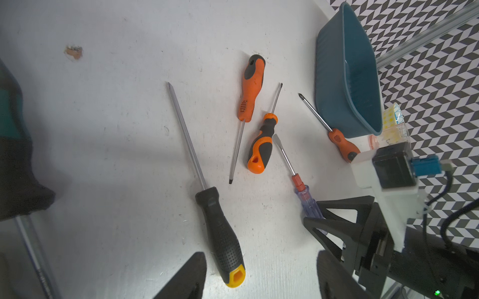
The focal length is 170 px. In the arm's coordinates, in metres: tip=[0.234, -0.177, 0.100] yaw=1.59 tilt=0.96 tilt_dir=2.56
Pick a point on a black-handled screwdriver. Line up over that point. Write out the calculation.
Black-handled screwdriver: pixel (220, 233)
Going straight down, the gripper lands at: (195, 233)
Gap right in the picture ≈ 0.015 m
Gap up in the picture ≈ 0.002 m
Picture right, in the arm's axes = (cos(yaw), sin(yaw)) = (cos(1.59), sin(1.59)) = (-0.019, 1.000)
Picture up, in the arm's axes = (-sin(yaw), cos(yaw)) = (-1.000, -0.019)
Move = gap right * picture right + gap up * picture up = 0.015 * (-0.019, 1.000) + 0.002 * (-1.000, -0.019) = (-0.002, 0.015) m
Goal = tip + move = (0.234, -0.177) + (-0.002, 0.015) = (0.232, -0.162) m
Distance to move = sqrt((-0.002)^2 + 0.015^2) = 0.015 m
Lined up before the move (within 0.02 m)? 0.015 < 0.02, so yes
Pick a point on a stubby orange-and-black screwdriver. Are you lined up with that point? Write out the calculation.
Stubby orange-and-black screwdriver: pixel (261, 145)
Going straight down, the gripper lands at: (195, 233)
Gap right in the picture ≈ 0.061 m
Gap up in the picture ≈ 0.088 m
Picture right, in the arm's axes = (cos(yaw), sin(yaw)) = (cos(1.59), sin(1.59)) = (-0.019, 1.000)
Picture up, in the arm's axes = (-sin(yaw), cos(yaw)) = (-1.000, -0.019)
Move = gap right * picture right + gap up * picture up = 0.061 * (-0.019, 1.000) + 0.088 * (-1.000, -0.019) = (-0.089, 0.059) m
Goal = tip + move = (0.234, -0.177) + (-0.089, 0.059) = (0.145, -0.118) m
Distance to move = sqrt((-0.089)^2 + 0.059^2) = 0.107 m
Lined up (within 0.02 m)? 0.107 >= 0.02, so no
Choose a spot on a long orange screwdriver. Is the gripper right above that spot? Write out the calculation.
Long orange screwdriver: pixel (250, 90)
Going straight down, the gripper lands at: (195, 233)
Gap right in the picture ≈ 0.045 m
Gap up in the picture ≈ 0.151 m
Picture right, in the arm's axes = (cos(yaw), sin(yaw)) = (cos(1.59), sin(1.59)) = (-0.019, 1.000)
Picture up, in the arm's axes = (-sin(yaw), cos(yaw)) = (-1.000, -0.019)
Move = gap right * picture right + gap up * picture up = 0.045 * (-0.019, 1.000) + 0.151 * (-1.000, -0.019) = (-0.152, 0.042) m
Goal = tip + move = (0.234, -0.177) + (-0.152, 0.042) = (0.082, -0.135) m
Distance to move = sqrt((-0.152)^2 + 0.042^2) = 0.158 m
Lined up (within 0.02 m)? 0.158 >= 0.02, so no
